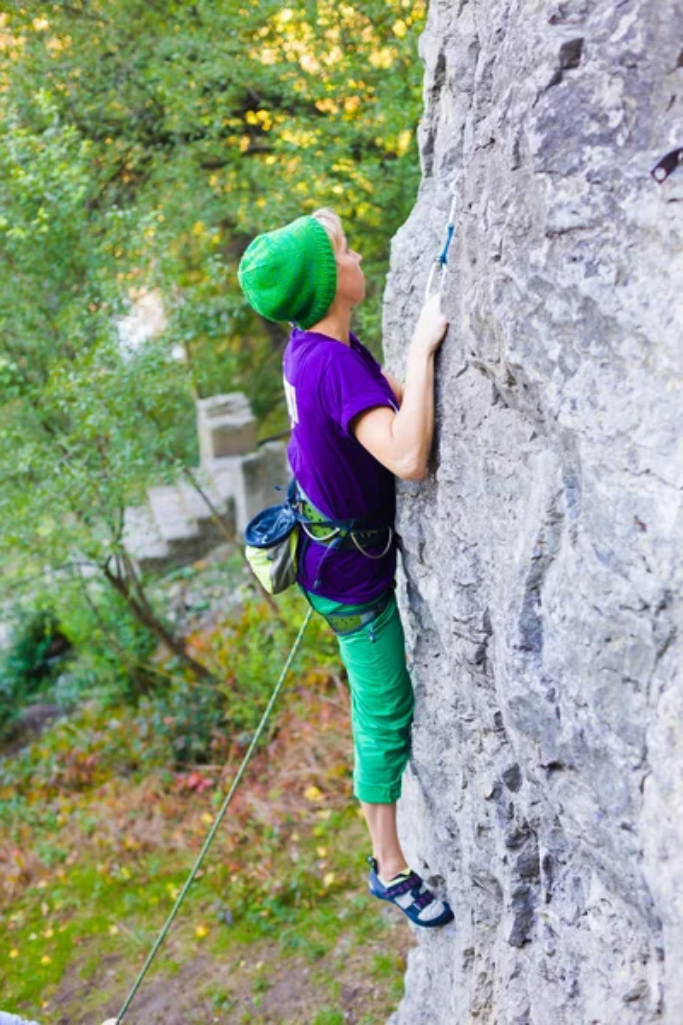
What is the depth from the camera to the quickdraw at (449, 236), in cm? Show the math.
Opposite edges: (455, 188), (430, 297)
Actual size parallel to the image plane ≈ 32.3 cm
Apparent size = √((455 − 430)² + (297 − 188)²) = 112 px
Focal length ≈ 910 px
Distance = focal length × actual size ÷ apparent size = 910 × 32.3 ÷ 112 = 262.4 cm
